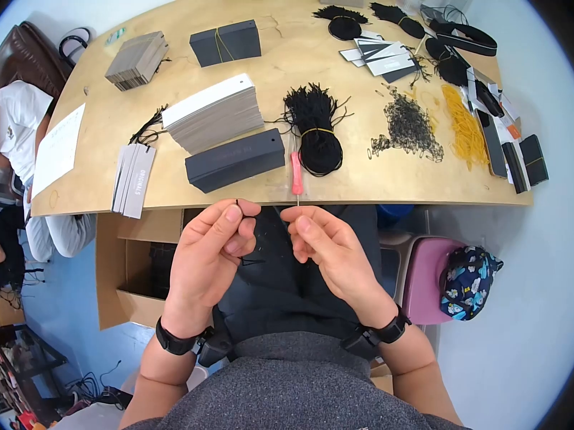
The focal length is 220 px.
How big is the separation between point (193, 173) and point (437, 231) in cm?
107.4

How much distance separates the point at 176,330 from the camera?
0.673ft

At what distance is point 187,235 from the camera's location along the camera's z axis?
20.7cm

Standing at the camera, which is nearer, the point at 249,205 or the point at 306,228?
the point at 249,205

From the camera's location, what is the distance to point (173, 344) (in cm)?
20.7

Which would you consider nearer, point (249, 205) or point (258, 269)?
point (249, 205)

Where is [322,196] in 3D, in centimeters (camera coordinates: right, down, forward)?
(5.1, -2.7, 31.3)

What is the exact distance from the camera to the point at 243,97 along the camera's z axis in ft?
0.82

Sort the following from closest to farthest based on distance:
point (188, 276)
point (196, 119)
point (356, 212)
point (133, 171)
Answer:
point (188, 276)
point (196, 119)
point (133, 171)
point (356, 212)

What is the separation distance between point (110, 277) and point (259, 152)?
72.8 centimetres

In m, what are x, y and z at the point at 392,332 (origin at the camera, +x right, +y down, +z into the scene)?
(0.145, 0.156, 0.241)

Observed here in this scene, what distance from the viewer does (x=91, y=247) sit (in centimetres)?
66.0

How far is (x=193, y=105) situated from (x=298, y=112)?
0.523ft

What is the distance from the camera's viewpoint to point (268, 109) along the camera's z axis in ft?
1.09

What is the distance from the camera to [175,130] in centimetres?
24.5

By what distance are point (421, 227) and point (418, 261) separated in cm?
47.9

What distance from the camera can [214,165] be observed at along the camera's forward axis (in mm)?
251

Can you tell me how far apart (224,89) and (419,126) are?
335 mm

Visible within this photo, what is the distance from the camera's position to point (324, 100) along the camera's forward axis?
0.33m

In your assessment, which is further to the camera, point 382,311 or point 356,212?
point 356,212

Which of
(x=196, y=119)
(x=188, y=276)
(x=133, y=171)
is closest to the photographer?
(x=188, y=276)

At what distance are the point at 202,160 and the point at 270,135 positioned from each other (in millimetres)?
89

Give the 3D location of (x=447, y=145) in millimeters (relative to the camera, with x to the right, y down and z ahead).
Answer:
(311, -135, 327)
